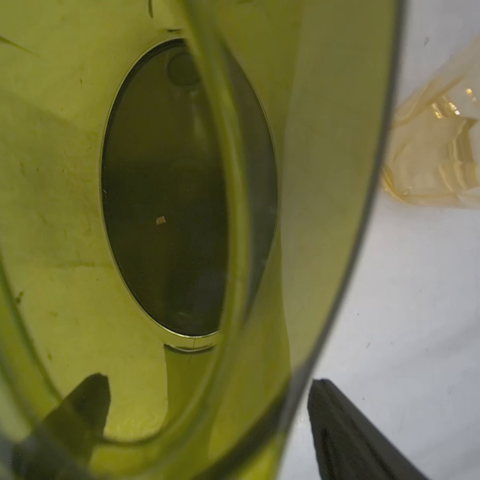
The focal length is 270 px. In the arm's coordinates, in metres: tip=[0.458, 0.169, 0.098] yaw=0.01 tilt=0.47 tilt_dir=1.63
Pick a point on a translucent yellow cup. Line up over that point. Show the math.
Translucent yellow cup: pixel (105, 171)
Where the gripper would land: (215, 326)
Error right in the image ≈ -0.072 m
Error up in the image ≈ 0.093 m
Image right, in the arm's axes = (cos(yaw), sin(yaw)) = (cos(0.01), sin(0.01)) = (1.000, 0.010)
Image up, in the arm's axes = (-sin(yaw), cos(yaw)) = (-0.010, 1.000)
Move = error right × image right + error up × image up = -0.072 × (1.000, 0.010) + 0.093 × (-0.010, 1.000) = (-0.073, 0.092) m
Target = tip + move = (0.458, 0.169) + (-0.073, 0.092) = (0.385, 0.261) m
Length of the move = √((-0.073)² + 0.092²) = 0.117 m
Lined up already (within 0.02 m)? 0.117 ≥ 0.02, so no
